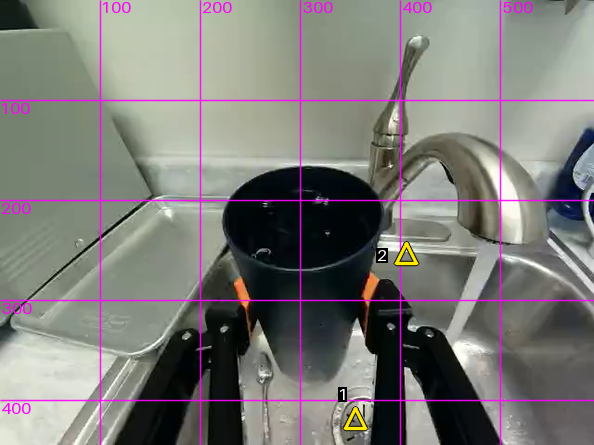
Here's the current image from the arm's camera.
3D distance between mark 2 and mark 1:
0.296 metres
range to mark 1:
0.378 metres
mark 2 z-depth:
0.377 metres
